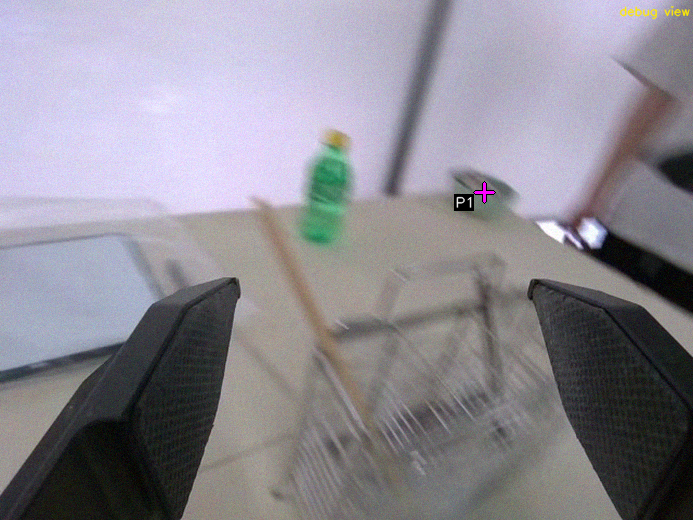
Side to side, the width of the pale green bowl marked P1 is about thirteen centimetres.
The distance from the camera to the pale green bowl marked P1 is eighty-three centimetres.
